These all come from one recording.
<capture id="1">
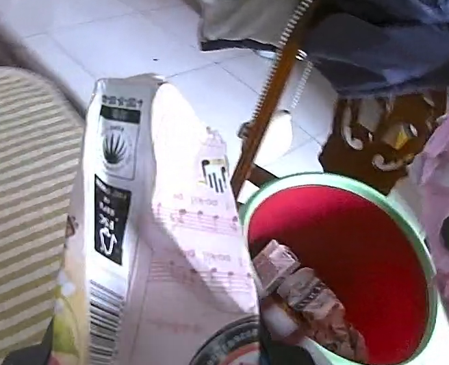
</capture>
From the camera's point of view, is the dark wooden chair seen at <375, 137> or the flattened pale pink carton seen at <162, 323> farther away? The dark wooden chair.
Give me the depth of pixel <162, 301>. 9.1 cm.
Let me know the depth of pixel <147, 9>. 218.9 cm.
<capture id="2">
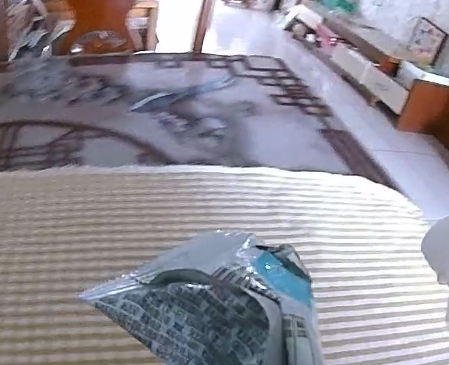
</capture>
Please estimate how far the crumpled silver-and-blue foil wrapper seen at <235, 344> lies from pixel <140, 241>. 24.5 cm.
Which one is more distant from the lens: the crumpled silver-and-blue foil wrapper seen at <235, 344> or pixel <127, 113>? Pixel <127, 113>.
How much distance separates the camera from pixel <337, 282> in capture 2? 32.9 cm.
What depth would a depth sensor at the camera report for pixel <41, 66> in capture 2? 62.9 cm.
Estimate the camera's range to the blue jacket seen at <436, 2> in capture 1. 43.1 cm.
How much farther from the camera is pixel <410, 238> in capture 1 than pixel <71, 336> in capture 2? 20.1 cm.
